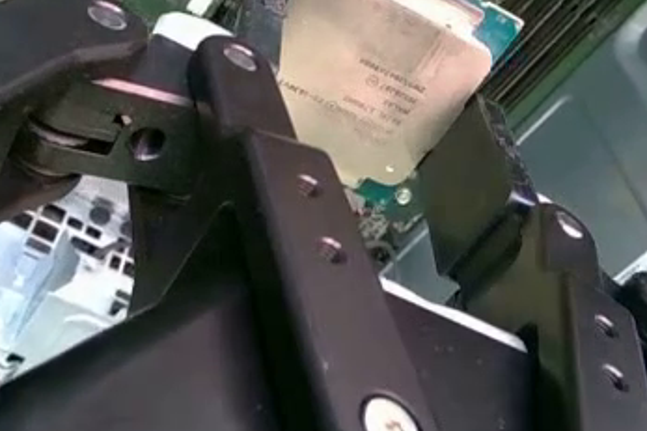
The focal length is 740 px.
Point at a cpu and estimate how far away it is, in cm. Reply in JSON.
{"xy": [381, 64], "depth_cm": 14.9}
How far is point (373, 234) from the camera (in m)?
0.36
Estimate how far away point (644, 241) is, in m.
0.24
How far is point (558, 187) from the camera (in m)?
0.29
